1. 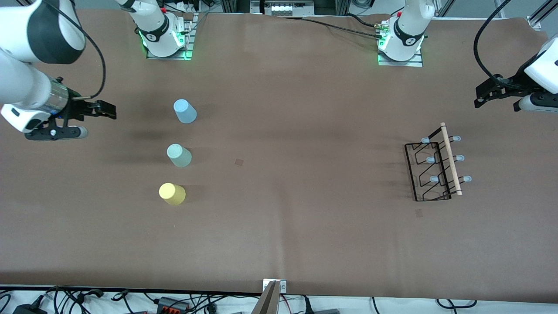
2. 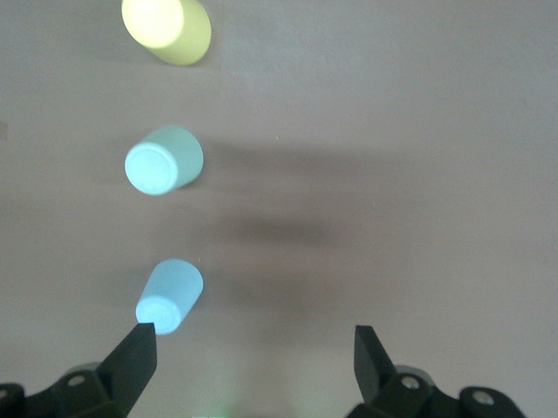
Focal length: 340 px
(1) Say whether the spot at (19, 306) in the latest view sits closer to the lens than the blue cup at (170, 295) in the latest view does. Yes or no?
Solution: No
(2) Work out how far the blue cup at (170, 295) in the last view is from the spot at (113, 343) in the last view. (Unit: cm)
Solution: 20.4 centimetres
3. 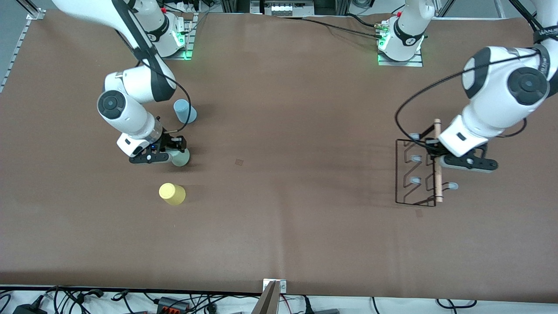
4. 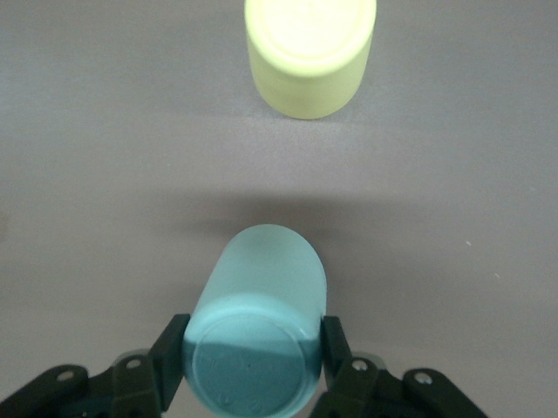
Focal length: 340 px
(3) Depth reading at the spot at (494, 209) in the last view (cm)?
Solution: 23.0 centimetres
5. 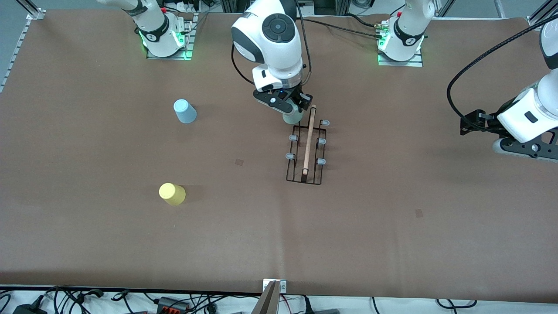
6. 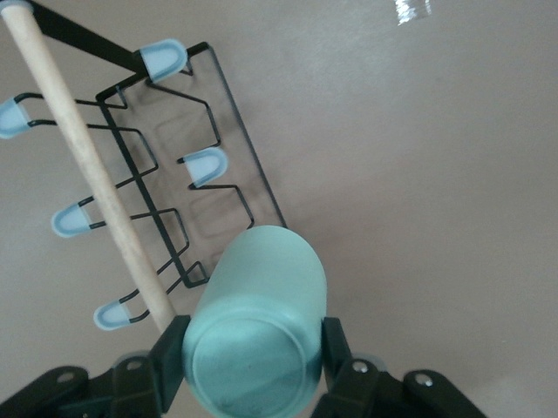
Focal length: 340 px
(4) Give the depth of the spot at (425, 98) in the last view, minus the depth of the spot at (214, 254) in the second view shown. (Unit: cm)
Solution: -14.8 centimetres
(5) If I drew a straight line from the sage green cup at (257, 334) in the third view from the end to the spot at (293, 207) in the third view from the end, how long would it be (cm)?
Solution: 12.4 centimetres
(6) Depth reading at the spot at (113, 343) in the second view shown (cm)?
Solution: 52.8 centimetres
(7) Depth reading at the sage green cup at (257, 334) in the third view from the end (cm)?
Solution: 12.5 centimetres
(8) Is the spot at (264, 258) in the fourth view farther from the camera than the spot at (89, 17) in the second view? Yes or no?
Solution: No
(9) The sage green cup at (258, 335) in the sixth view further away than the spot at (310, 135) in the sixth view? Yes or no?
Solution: No
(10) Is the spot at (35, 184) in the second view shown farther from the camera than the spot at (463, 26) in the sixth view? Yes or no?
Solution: Yes
